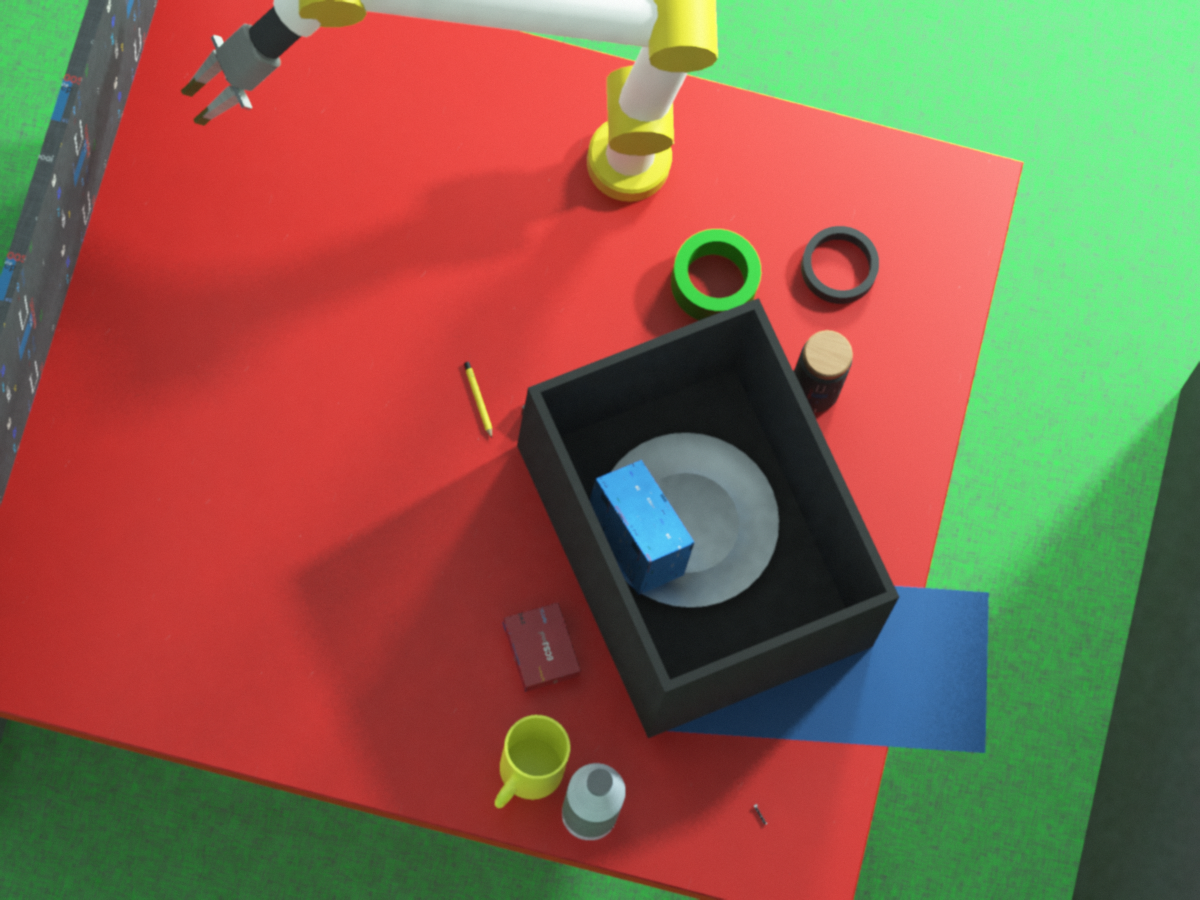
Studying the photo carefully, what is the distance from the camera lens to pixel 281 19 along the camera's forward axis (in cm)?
481.6

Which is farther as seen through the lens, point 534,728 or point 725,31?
point 725,31

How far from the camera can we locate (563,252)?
5.09 metres

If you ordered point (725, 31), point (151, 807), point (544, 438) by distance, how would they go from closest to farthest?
point (544, 438) → point (151, 807) → point (725, 31)

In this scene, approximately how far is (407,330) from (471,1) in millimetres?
484

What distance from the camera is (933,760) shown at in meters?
5.60

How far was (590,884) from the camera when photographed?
5507mm

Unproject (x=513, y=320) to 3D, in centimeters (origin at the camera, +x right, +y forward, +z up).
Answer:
(-10.7, 505.8, 16.0)

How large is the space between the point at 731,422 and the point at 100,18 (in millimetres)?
929

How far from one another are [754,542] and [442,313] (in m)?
0.48

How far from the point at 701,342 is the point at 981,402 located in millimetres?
974

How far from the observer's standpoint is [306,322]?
198.26 inches

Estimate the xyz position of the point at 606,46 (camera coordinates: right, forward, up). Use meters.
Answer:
(0.009, 5.890, 0.582)

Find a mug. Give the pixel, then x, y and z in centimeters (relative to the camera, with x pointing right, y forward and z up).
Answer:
[533, 759], at (-8.0, 488.3, -37.0)

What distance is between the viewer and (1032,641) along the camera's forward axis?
5.66m

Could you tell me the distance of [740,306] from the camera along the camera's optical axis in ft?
15.92

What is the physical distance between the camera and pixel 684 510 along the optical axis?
4991 mm

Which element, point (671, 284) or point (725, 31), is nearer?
point (671, 284)
